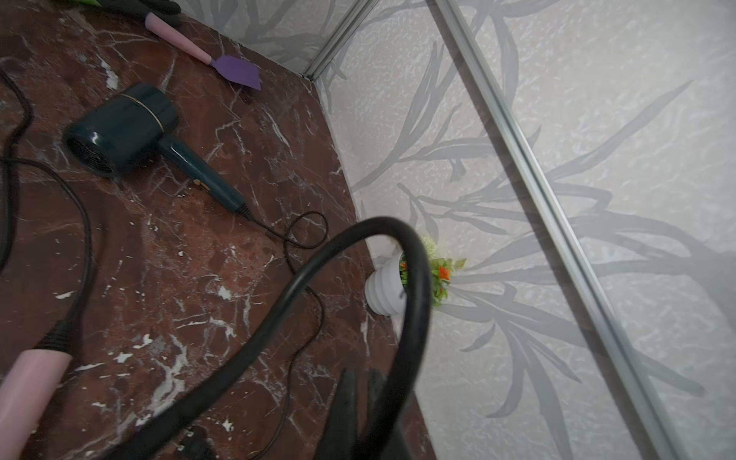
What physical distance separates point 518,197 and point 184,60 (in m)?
0.675

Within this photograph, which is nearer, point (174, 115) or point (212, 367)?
point (212, 367)

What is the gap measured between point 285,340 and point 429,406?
0.407 metres

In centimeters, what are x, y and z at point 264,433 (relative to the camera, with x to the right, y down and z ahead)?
(-12.9, 25.6, 35.1)

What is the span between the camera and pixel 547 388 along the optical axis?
0.469m

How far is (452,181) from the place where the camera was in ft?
1.880

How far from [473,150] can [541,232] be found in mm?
200

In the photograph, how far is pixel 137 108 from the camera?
0.331 metres

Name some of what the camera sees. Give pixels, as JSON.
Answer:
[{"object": "cord", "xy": [382, 227]}]

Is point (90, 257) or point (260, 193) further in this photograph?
point (260, 193)

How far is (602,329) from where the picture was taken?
38.9 centimetres

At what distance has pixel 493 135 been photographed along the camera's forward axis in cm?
51.9

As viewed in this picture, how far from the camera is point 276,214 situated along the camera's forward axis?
1.650ft

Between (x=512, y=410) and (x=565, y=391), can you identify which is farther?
(x=512, y=410)

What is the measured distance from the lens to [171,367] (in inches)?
12.11

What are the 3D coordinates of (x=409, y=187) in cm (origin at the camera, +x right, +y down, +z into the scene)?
(12.2, -10.2, 63.8)

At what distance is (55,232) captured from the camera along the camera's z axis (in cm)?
28.1

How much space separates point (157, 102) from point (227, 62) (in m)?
0.247
